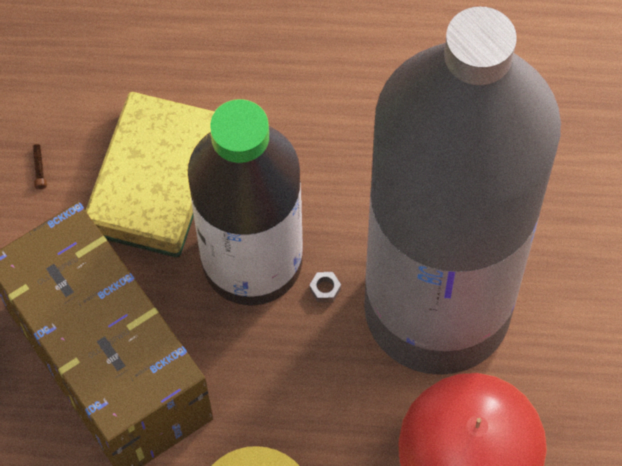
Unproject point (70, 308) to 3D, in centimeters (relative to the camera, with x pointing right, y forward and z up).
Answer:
(-13.2, 94.2, -4.2)

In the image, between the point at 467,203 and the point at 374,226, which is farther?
the point at 374,226

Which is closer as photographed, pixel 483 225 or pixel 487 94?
pixel 487 94

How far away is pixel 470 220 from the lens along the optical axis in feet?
2.643

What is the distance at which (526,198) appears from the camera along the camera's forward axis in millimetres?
805

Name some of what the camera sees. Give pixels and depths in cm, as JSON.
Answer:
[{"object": "bottle", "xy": [456, 194], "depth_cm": 78.7}, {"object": "bolt", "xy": [39, 168], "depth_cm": 105.3}]

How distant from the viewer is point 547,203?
1047mm

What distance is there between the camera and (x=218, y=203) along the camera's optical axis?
0.908 m

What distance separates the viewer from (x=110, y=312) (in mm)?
941

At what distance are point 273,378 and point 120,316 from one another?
0.363ft

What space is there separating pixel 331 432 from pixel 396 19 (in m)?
0.281

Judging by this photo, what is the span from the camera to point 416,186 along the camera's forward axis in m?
0.793

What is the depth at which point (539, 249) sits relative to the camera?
1.035m

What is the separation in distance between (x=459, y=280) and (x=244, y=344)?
7.30 inches

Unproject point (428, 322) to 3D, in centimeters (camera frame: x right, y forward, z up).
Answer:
(6.4, 93.0, -4.9)

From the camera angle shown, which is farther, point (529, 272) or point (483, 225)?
point (529, 272)

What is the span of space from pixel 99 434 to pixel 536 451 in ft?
0.774

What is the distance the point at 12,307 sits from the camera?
972mm
